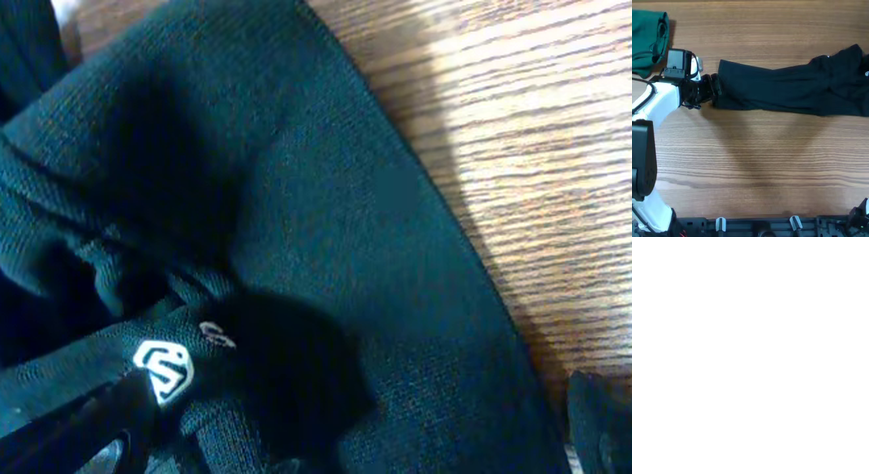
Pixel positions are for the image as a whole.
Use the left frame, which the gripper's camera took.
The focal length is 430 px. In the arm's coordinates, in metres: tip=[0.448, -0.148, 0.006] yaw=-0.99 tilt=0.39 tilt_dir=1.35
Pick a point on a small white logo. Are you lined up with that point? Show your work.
Small white logo: pixel (162, 369)
Spot straight below the gripper: (380, 374)
Error right in the image ≈ -0.047 m
Error up in the image ≈ 0.003 m
Image right, in the arm's axes = (cos(yaw), sin(yaw)) = (cos(-0.99), sin(-0.99)) = (0.549, -0.836)
Image up, in the arm's axes = (-sin(yaw), cos(yaw)) = (0.836, 0.549)
Move = error right * image right + error up * image up = -0.047 * (0.549, -0.836) + 0.003 * (0.836, 0.549) = (-0.023, 0.041) m
Goal = tip + move = (0.448, -0.148) + (-0.023, 0.041) = (0.425, -0.107) m
Distance to move = sqrt((-0.023)^2 + 0.041^2) = 0.047 m
Lined up (within 0.02 m)? 0.047 >= 0.02, so no
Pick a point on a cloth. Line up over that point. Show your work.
Cloth: pixel (258, 237)
Spot straight below the gripper: (380, 374)
Error right in the image ≈ -0.032 m
Error up in the image ≈ 0.032 m
Image right, in the arm's axes = (cos(yaw), sin(yaw)) = (cos(-0.99), sin(-0.99)) = (0.549, -0.836)
Image up, in the arm's axes = (-sin(yaw), cos(yaw)) = (0.836, 0.549)
Move = error right * image right + error up * image up = -0.032 * (0.549, -0.836) + 0.032 * (0.836, 0.549) = (0.009, 0.044) m
Goal = tip + move = (0.448, -0.148) + (0.009, 0.044) = (0.457, -0.104) m
Distance to move = sqrt(0.009^2 + 0.044^2) = 0.045 m
Lined up before the move (within 0.02 m)? 0.045 >= 0.02, so no
